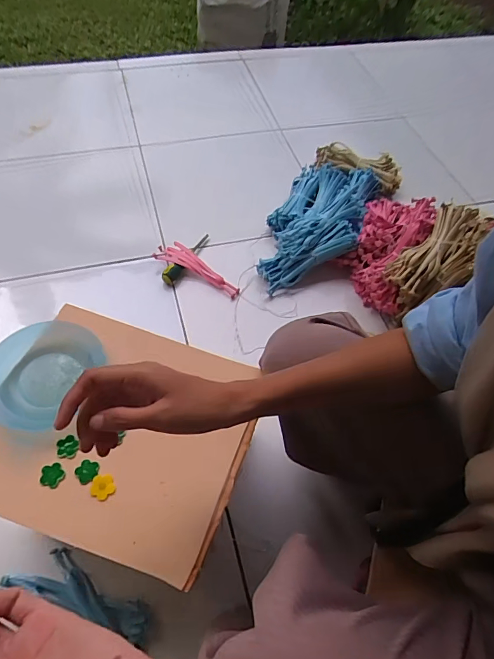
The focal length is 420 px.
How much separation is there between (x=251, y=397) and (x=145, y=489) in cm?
18.4

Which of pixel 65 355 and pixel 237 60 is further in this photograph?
pixel 237 60

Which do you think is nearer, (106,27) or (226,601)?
(226,601)

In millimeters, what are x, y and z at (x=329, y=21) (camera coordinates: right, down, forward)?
(374, -1392, 1903)

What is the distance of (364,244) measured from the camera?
841 mm

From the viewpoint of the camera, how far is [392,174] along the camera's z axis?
997 mm

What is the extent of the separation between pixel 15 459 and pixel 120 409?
0.196 metres

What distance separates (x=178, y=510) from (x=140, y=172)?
1011mm

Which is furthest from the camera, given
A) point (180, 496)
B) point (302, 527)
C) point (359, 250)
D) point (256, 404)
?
point (359, 250)

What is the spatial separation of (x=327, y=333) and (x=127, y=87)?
112.9 centimetres

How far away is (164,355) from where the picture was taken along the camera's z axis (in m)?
0.506

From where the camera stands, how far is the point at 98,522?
408 mm

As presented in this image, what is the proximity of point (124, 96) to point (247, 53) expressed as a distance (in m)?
0.412

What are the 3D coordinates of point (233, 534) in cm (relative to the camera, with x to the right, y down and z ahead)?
(-2.0, 30.6, 62.8)

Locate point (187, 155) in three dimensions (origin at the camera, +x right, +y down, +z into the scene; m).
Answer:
(-0.164, -0.482, 1.165)

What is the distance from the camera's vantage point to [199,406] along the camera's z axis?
31.0cm

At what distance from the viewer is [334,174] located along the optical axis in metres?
0.945

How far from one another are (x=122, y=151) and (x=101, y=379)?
0.947 metres

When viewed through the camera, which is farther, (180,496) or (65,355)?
(65,355)

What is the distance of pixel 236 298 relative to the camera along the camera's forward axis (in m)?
0.846

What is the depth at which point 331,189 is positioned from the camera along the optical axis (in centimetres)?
91.9

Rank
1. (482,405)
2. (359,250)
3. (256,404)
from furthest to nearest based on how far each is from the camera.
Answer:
1. (359,250)
2. (256,404)
3. (482,405)

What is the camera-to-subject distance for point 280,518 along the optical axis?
0.657 metres
